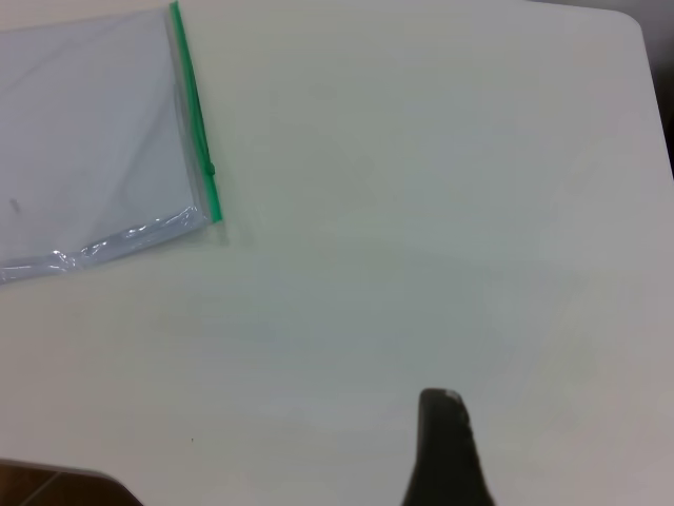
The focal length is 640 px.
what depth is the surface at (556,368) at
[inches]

19.2

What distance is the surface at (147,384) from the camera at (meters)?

0.478

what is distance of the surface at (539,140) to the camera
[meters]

0.607

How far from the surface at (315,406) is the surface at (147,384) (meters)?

0.125

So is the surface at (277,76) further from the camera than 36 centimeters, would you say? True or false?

True

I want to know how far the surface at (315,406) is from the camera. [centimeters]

47.0

